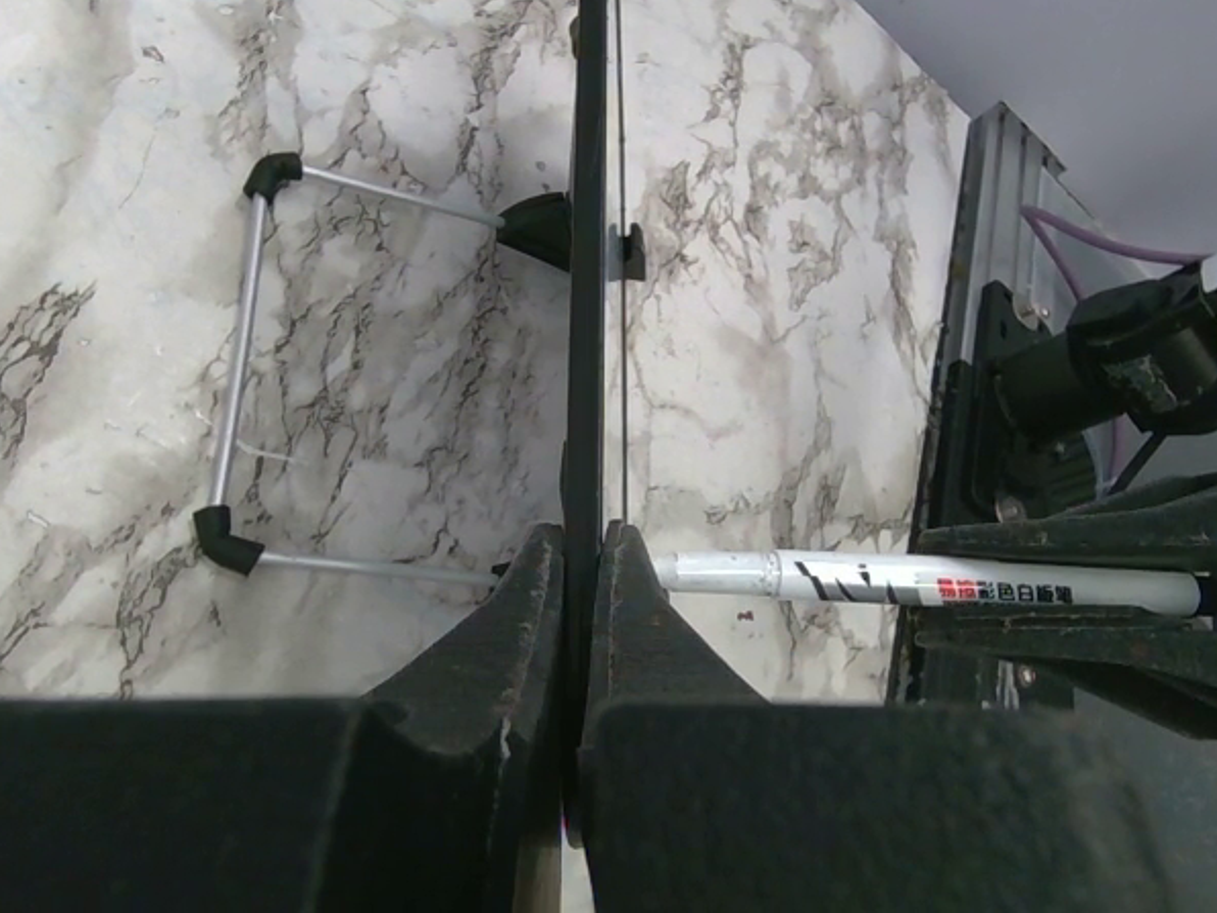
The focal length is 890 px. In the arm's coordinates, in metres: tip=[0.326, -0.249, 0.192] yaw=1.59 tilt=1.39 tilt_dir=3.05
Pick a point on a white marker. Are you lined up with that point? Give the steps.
White marker: pixel (842, 577)
Where the gripper would land if it went straight down: (311, 709)
Error right in the image ≈ 0.056 m
Error up in the image ≈ 0.003 m
Image right, in the arm's axes = (cos(yaw), sin(yaw)) = (cos(1.59), sin(1.59)) = (-0.019, 1.000)
Image up, in the arm's axes = (-sin(yaw), cos(yaw)) = (-1.000, -0.019)
Move = error right · image right + error up · image up = 0.056 · (-0.019, 1.000) + 0.003 · (-1.000, -0.019) = (-0.004, 0.056) m
Target = tip + move = (0.326, -0.249) + (-0.004, 0.056) = (0.322, -0.193) m
Distance to move = √((-0.004)² + 0.056²) = 0.056 m
Lined up (within 0.02 m)? 0.056 ≥ 0.02, so no
